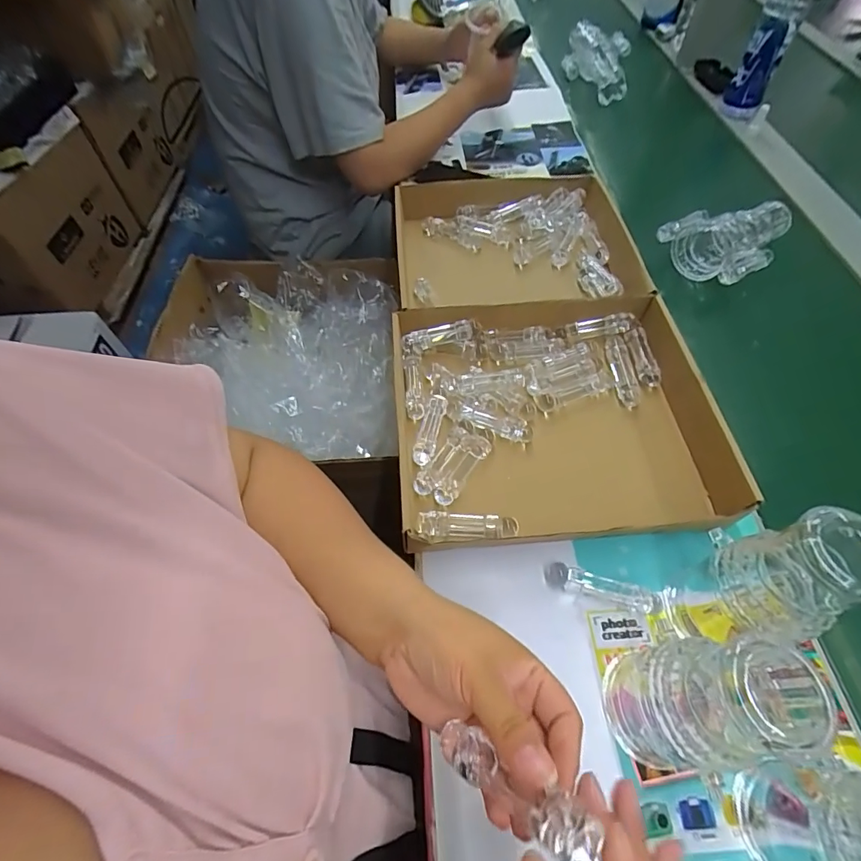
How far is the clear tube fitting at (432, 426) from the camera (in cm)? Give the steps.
Edges: (439, 394), (419, 467)
True span ≈ 8.0 cm
Span in pixels = sqrt((439 - 419)^2 + (467 - 394)^2) = 76 px
Focal length ≈ 460 px
Depth = focal length * true span / span in pixels = 460 * 8.0 / 76 = 48.4 cm
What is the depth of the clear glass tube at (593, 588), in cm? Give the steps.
Edges: (543, 571), (655, 605)
True span ≈ 10.4 cm
Span in pixels = sqrt((655 - 543)^2 + (605 - 571)^2) = 117 px
Depth = focal length * true span / span in pixels = 460 * 10.4 / 117 = 40.9 cm
